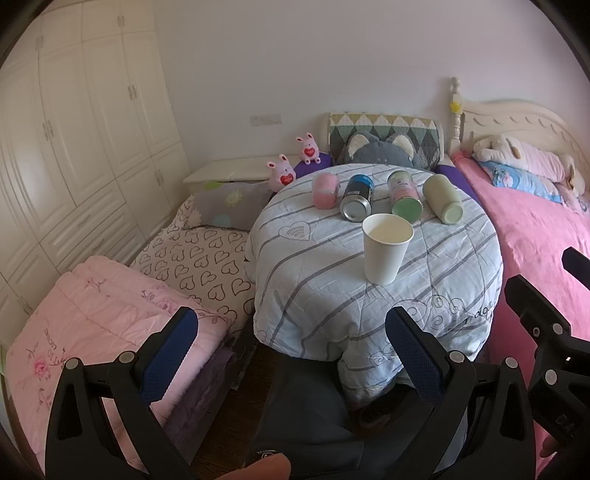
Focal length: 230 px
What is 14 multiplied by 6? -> It's 84.
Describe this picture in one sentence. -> Black grippers reach into a bedroom where a round surface draped in striped cloth holds a cup and several cylindrical containers, with beds on both sides and white wardrobes along the left wall.
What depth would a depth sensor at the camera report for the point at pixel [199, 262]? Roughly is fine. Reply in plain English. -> The camera is 1.11 m from the point at pixel [199, 262].
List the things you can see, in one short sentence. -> There are beds, pillows, white wardrobes, a cloth-covered table, a paper cup, cans, pink pig figures, a stuffed toy and black grippers.
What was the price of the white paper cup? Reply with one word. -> Unknown
